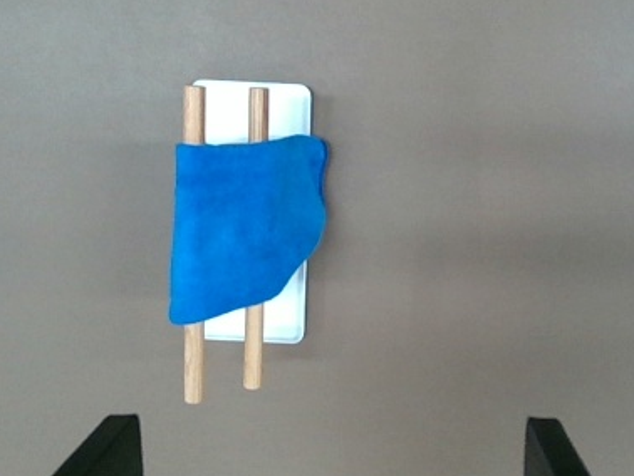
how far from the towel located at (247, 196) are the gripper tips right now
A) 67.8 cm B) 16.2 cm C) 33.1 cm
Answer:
C) 33.1 cm
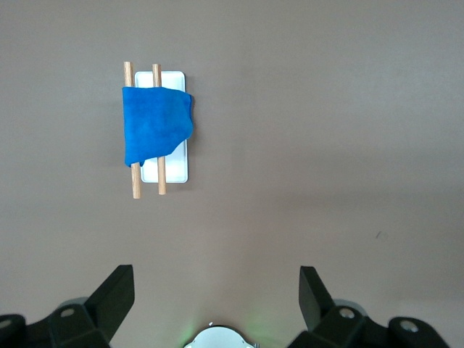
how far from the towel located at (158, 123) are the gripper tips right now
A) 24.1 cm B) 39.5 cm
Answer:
B) 39.5 cm
